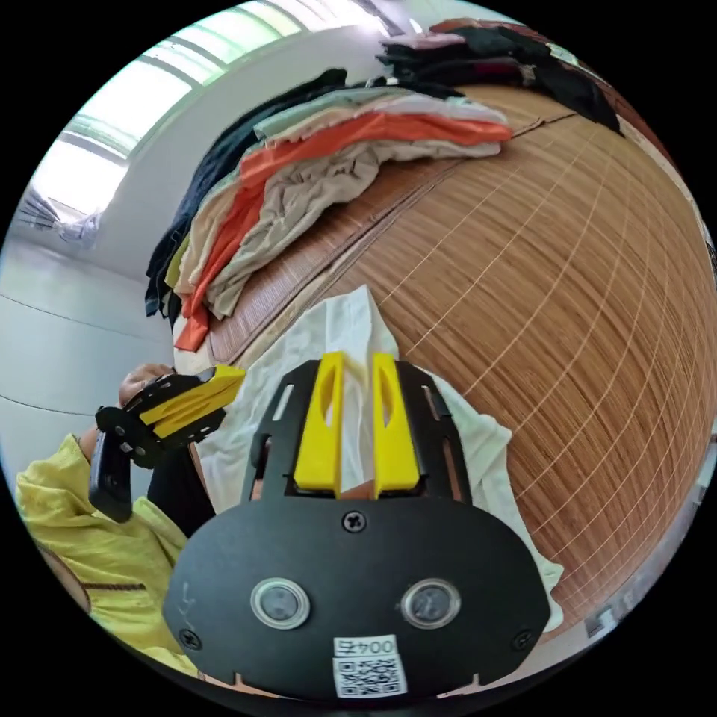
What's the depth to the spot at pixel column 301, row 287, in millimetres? About 281 millimetres.
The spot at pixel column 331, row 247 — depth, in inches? Around 11 inches.
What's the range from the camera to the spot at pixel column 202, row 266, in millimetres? The camera is 314 millimetres from the spot at pixel column 202, row 266.
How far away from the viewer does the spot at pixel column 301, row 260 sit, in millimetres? I'd estimate 294 millimetres.
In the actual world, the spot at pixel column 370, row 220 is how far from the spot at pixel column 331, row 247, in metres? 0.07 metres
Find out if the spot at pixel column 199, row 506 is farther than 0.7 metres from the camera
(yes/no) no
